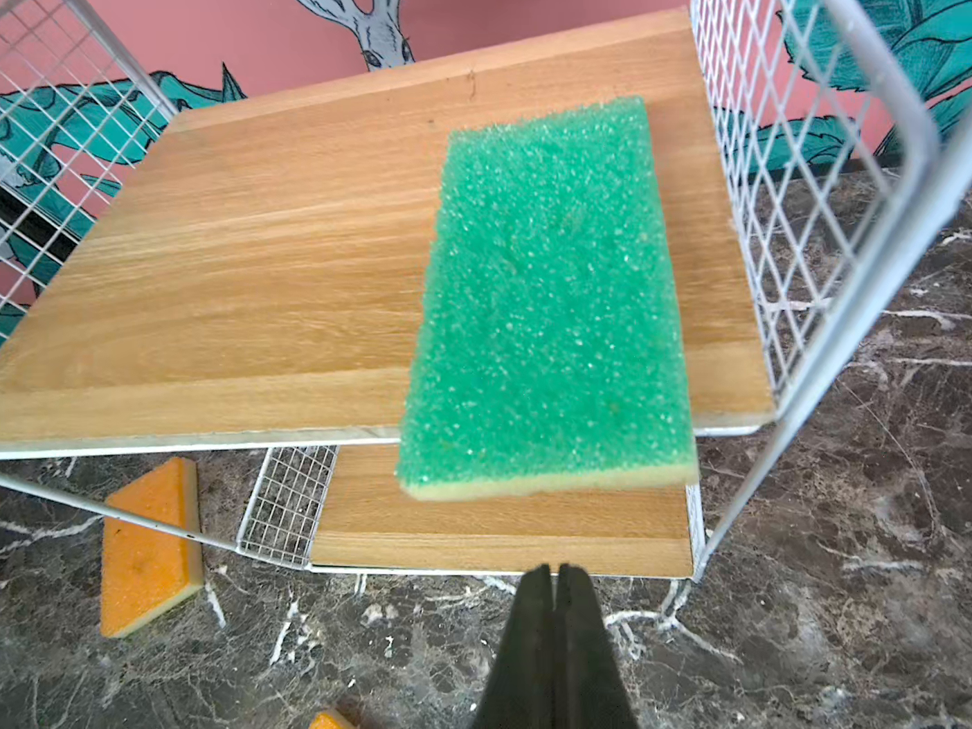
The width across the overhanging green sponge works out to 67 mm.
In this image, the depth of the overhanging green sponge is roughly 122 mm.
